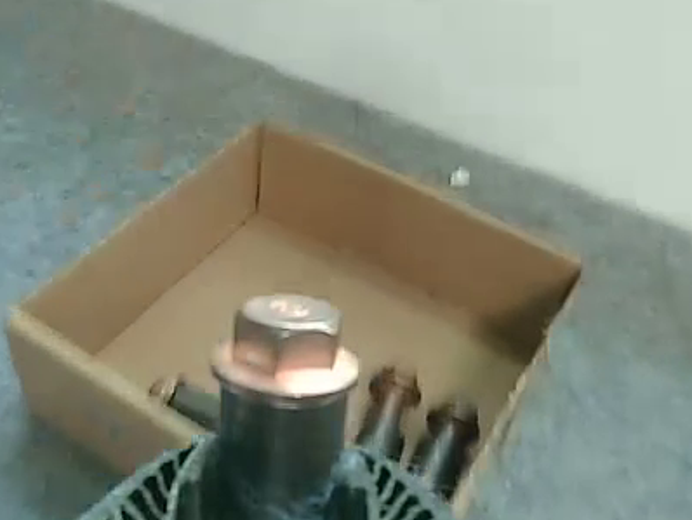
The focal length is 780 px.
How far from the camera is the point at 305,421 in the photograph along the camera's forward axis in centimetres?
10.4

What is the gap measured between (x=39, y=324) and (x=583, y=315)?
0.744ft

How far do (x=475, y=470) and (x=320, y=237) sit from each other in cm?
15.2

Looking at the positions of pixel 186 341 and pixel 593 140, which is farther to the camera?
pixel 593 140

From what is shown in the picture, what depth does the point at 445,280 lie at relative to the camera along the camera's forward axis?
331mm

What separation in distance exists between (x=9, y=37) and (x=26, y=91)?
0.193 ft

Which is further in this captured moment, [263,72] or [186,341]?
[263,72]

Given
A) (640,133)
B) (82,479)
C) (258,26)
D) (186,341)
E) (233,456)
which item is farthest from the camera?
(258,26)

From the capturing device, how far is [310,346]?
0.339ft

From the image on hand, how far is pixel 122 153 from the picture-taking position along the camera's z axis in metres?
0.40

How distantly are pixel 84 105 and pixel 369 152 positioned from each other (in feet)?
0.51

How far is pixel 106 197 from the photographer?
0.37 meters

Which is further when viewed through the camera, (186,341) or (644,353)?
(644,353)

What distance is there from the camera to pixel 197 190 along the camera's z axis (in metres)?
0.32

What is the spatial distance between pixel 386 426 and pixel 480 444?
4.0 centimetres

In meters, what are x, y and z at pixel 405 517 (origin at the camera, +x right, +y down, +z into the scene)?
(0.008, 0.034, 0.102)

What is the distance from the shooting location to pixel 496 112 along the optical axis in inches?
16.50

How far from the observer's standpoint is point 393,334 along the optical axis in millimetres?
324

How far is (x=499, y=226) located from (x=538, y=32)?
13.1 cm

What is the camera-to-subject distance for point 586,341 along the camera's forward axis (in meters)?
0.34

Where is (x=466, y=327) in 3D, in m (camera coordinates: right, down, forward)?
(0.051, 0.029, 0.332)

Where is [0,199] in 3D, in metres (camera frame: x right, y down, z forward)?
(-0.160, -0.028, 0.362)

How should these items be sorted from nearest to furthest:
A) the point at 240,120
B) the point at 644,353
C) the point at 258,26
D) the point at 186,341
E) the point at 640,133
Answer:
the point at 186,341
the point at 644,353
the point at 640,133
the point at 240,120
the point at 258,26
